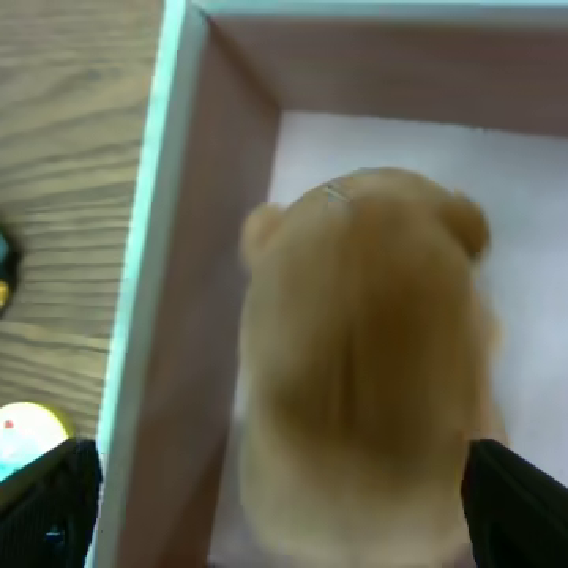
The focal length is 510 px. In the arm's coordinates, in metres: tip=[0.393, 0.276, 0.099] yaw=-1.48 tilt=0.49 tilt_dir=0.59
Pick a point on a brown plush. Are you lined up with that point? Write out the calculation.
Brown plush: pixel (369, 328)
Where the gripper would land: (301, 427)
Gap right in the image: about 0.015 m
Gap up in the image: about 0.025 m
Image right, in the arm's axes = (cos(yaw), sin(yaw)) = (cos(-1.48), sin(-1.48)) = (0.091, -0.996)
Image up, in the arm's axes = (-sin(yaw), cos(yaw)) = (0.996, 0.091)
Move = gap right * image right + gap up * image up = 0.015 * (0.091, -0.996) + 0.025 * (0.996, 0.091) = (0.026, -0.013) m
New position = tip + move = (0.393, 0.276) + (0.026, -0.013) = (0.419, 0.263) m
Distance to move = sqrt(0.026^2 + (-0.013)^2) = 0.029 m
Lined up (within 0.02 m)? 0.029 >= 0.02, so no
